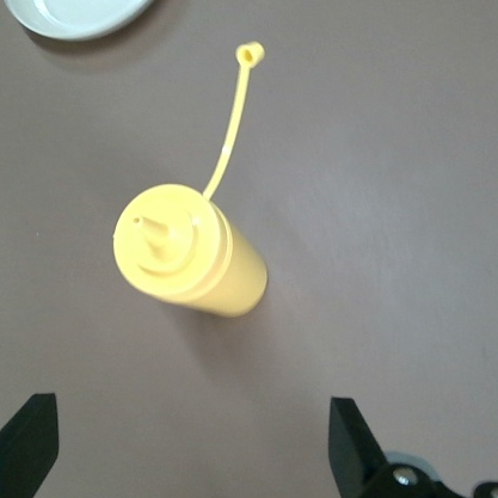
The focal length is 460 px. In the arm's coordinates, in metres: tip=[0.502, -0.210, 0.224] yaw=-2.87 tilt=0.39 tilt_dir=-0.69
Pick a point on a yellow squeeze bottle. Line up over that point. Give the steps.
Yellow squeeze bottle: pixel (189, 256)
Where the gripper would land: (276, 364)
Error right in the picture ≈ -0.022 m
Error up in the picture ≈ 0.064 m
Picture right, in the arm's axes = (cos(yaw), sin(yaw)) = (cos(-2.87), sin(-2.87)) = (-0.963, -0.268)
Picture up, in the arm's axes = (-sin(yaw), cos(yaw)) = (0.268, -0.963)
Move = error right × picture right + error up × picture up = -0.022 × (-0.963, -0.268) + 0.064 × (0.268, -0.963) = (0.038, -0.056) m
New position = tip + move = (0.502, -0.210) + (0.038, -0.056) = (0.540, -0.266) m
Length of the move = √(0.038² + (-0.056)²) = 0.068 m
Lined up to begin with (within 0.02 m)? 0.068 ≥ 0.02, so no
